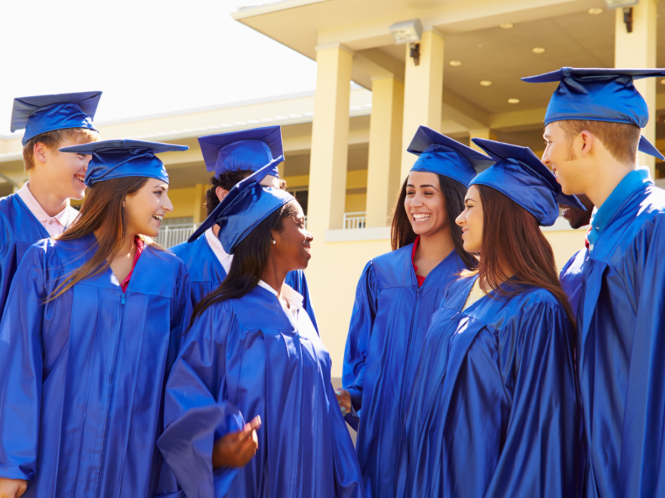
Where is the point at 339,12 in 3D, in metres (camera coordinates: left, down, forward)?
(-0.13, -4.20, 12.64)

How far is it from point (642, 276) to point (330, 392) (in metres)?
1.34

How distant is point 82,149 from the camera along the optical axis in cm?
325

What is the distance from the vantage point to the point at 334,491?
2.88 metres

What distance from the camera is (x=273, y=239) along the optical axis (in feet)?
10.2

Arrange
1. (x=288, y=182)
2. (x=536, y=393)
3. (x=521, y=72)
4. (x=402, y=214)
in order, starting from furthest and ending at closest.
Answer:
1. (x=288, y=182)
2. (x=521, y=72)
3. (x=402, y=214)
4. (x=536, y=393)

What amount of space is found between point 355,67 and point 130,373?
1258 cm

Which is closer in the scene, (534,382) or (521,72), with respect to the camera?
(534,382)

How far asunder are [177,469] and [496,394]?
122 cm

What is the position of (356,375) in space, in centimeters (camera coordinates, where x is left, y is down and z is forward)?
(-12, 63, 353)

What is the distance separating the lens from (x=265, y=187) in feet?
10.9

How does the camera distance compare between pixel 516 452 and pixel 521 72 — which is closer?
pixel 516 452

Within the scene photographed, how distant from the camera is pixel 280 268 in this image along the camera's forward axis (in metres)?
3.12

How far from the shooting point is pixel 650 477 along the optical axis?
2.20 metres

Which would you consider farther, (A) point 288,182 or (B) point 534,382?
(A) point 288,182

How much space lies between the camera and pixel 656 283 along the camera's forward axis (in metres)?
2.26

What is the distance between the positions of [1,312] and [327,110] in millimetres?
10567

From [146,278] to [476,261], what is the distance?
5.17 ft

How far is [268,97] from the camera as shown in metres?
19.1

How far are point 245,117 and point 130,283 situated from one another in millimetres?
16782

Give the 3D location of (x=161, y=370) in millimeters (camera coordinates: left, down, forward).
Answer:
(722, 516, 3015)

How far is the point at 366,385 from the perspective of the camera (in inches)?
133

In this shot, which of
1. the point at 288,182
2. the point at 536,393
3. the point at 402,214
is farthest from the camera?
the point at 288,182
